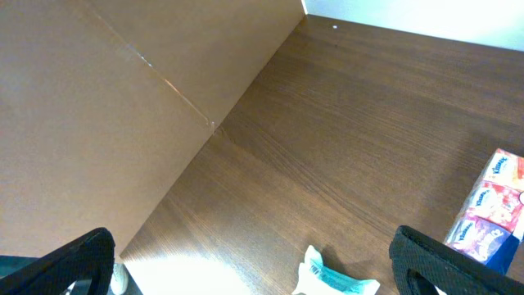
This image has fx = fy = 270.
wrist cam up-down from the tool axis to the teal-and-white packet seen at 321,282:
29.7 centimetres down
hand lateral shift for the teal-and-white packet seen at 321,282:
9.2 centimetres to the right
remaining fingertip advance to the teal-and-white packet seen at 321,282:
20.8 centimetres
